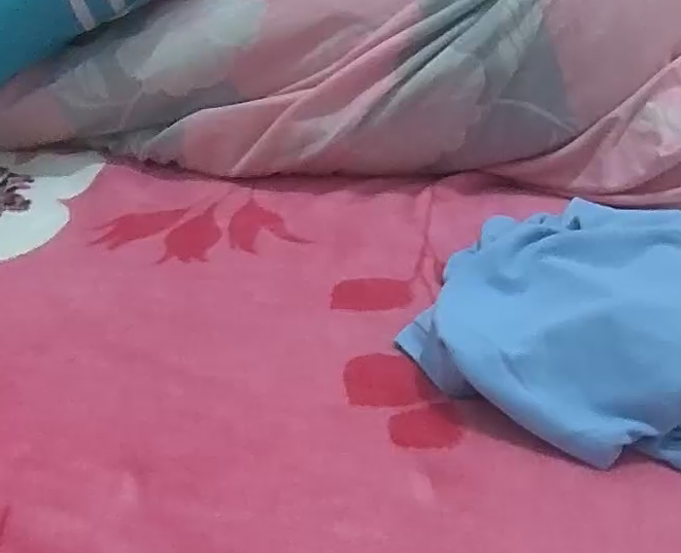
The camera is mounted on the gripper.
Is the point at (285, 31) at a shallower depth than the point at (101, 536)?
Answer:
No.
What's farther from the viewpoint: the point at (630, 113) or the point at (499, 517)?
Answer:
point at (630, 113)
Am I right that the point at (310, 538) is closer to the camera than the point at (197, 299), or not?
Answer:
Yes.
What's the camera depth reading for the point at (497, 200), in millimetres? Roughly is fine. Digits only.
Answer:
573
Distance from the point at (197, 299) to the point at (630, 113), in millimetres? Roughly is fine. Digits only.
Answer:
364
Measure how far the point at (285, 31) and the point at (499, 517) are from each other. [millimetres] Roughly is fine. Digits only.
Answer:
400
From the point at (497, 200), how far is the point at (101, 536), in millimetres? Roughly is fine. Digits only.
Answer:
413
